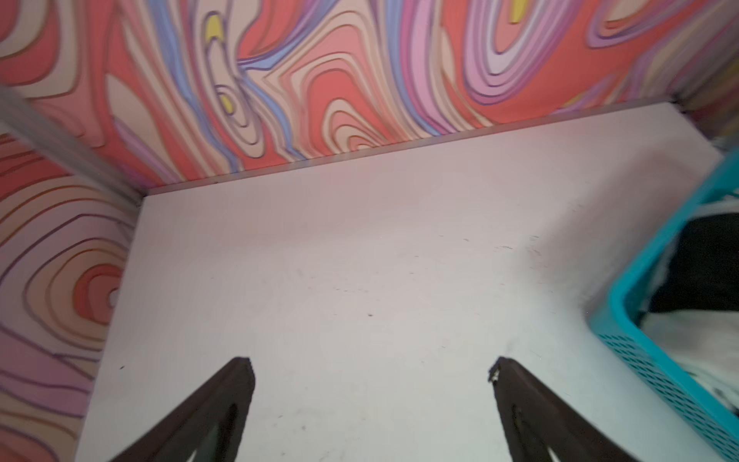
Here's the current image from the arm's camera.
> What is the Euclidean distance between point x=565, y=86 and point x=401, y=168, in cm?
about 36.1 cm
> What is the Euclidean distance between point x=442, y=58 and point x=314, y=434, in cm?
about 56.4 cm
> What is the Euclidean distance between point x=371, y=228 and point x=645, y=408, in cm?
about 42.2 cm
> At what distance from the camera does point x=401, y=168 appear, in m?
about 0.509 m
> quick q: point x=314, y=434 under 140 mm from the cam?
no
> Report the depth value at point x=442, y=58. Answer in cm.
about 43.9 cm
